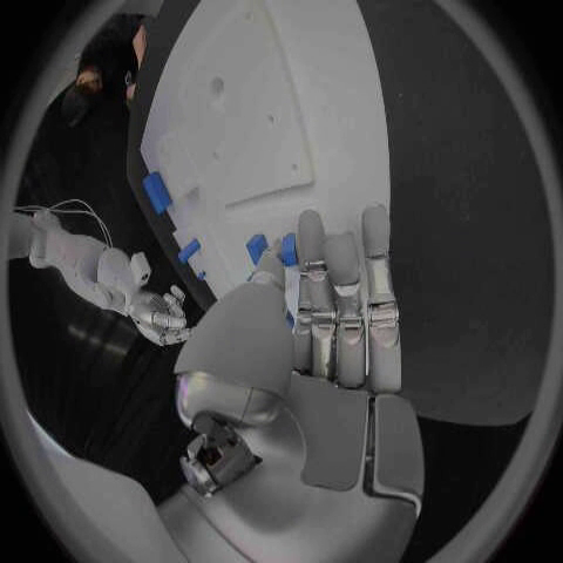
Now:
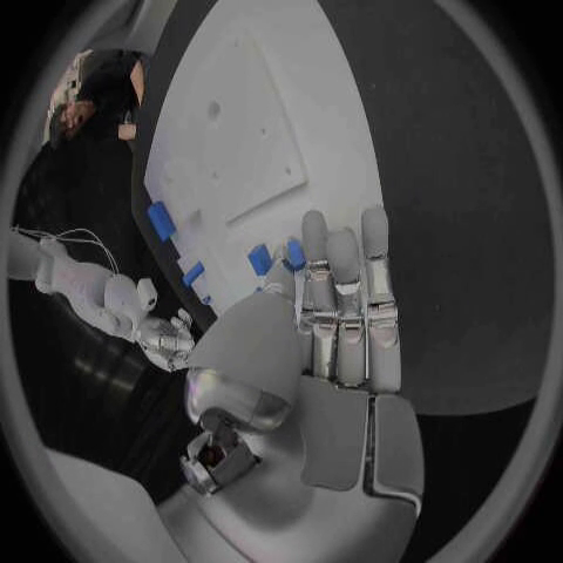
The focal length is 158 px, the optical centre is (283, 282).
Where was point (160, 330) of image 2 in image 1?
[152, 305]
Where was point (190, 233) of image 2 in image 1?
[188, 209]
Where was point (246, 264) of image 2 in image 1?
[244, 251]
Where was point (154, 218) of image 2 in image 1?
[150, 189]
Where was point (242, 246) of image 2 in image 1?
[241, 232]
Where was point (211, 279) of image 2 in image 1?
[208, 258]
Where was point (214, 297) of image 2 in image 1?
[209, 275]
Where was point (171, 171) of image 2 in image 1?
[170, 146]
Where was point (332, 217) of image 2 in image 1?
[336, 220]
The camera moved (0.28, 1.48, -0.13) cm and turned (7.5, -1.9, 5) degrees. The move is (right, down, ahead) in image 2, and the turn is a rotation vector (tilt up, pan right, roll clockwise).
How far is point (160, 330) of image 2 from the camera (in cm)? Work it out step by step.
Same point in image 1: (152, 305)
Lens distortion: too large to triangulate
Depth by eye ≈ 24.5 cm
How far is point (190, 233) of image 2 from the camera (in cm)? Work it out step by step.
Same point in image 1: (188, 209)
Lens distortion: too large to triangulate
Depth by eye ≈ 24.4 cm
